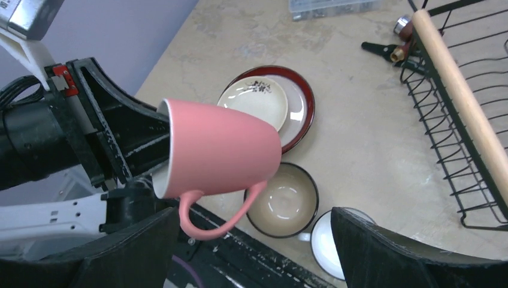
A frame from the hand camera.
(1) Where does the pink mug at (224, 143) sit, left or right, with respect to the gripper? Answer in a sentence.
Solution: Relative to the end effector, the pink mug at (224, 143) falls on the left.
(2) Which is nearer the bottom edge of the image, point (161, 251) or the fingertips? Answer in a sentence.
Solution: Point (161, 251) is closer to the bottom edge than the fingertips.
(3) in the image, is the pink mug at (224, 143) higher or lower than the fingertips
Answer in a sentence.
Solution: The pink mug at (224, 143) is higher in the image.
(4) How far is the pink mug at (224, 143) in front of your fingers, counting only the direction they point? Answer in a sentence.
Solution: For the fingertips to be even with the pink mug at (224, 143), the arm must advance 6.7 centimeters.
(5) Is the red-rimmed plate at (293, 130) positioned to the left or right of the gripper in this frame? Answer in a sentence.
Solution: In the photo, the red-rimmed plate at (293, 130) is found to the right of the gripper.
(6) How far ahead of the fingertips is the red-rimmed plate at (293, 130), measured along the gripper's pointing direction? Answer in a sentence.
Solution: In the gripper's forward direction, the gap from the tips to the red-rimmed plate at (293, 130) measures 30.6 centimeters.
